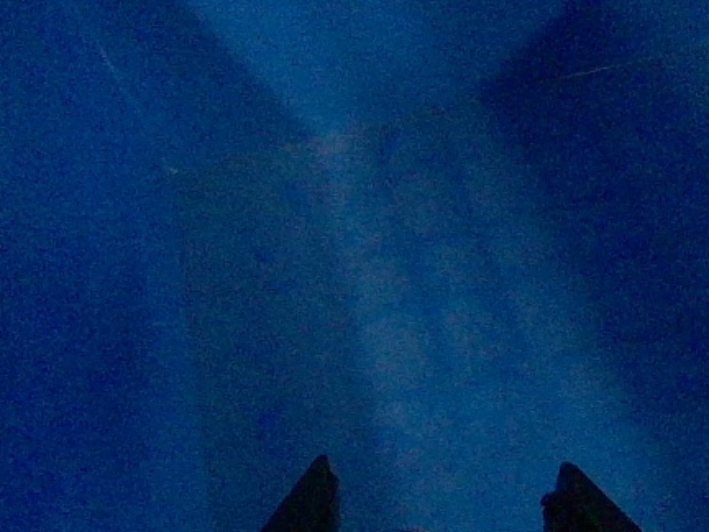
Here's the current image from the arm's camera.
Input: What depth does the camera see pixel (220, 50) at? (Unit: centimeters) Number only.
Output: 26
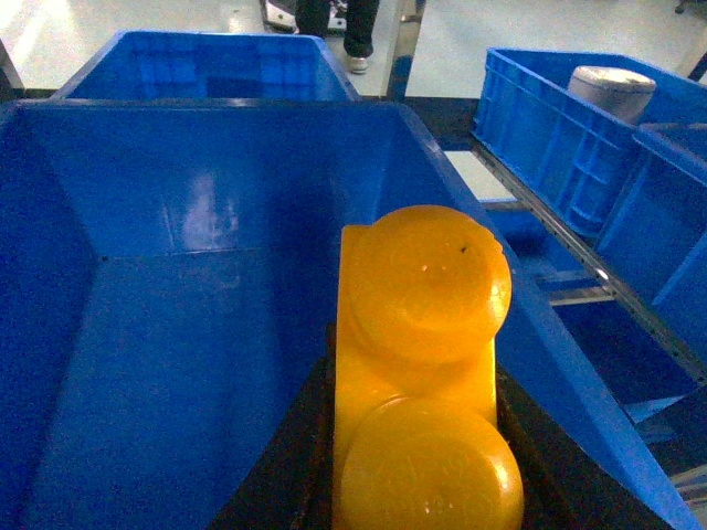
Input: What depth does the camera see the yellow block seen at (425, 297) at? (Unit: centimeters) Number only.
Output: 7
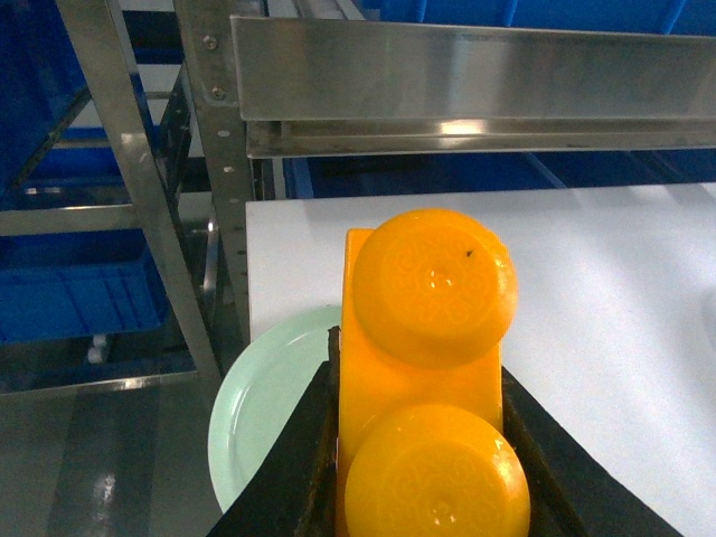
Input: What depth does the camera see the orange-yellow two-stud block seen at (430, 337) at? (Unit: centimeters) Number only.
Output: 7
